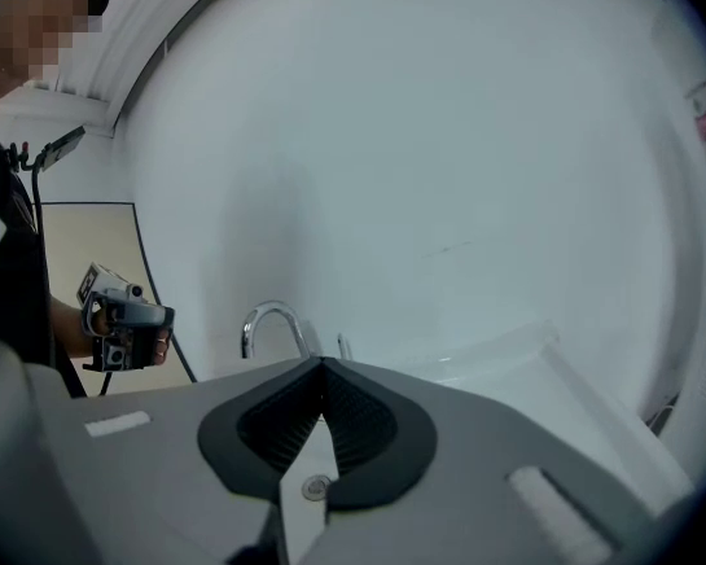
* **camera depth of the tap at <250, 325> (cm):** 31.5
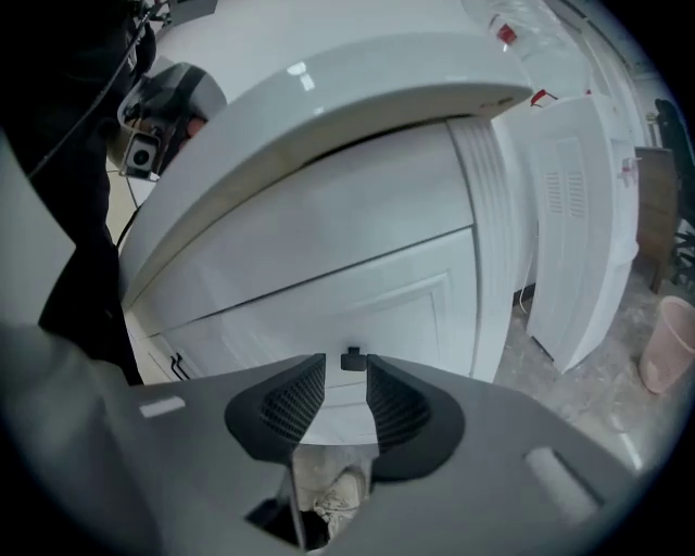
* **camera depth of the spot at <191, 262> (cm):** 14.1
